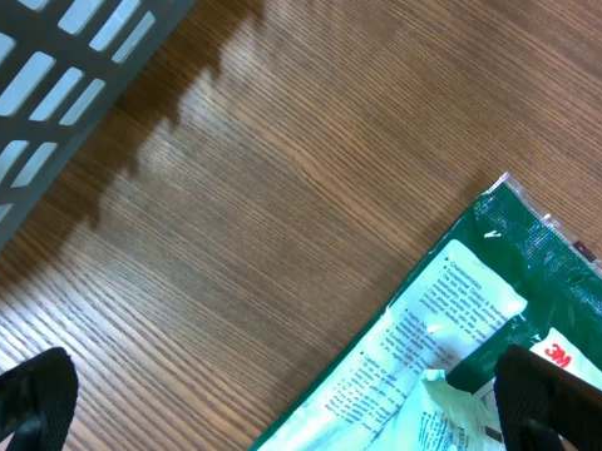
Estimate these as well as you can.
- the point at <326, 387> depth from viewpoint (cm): 23.5
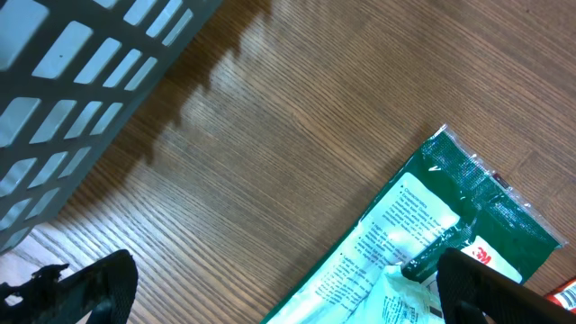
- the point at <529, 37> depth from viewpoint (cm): 22.1
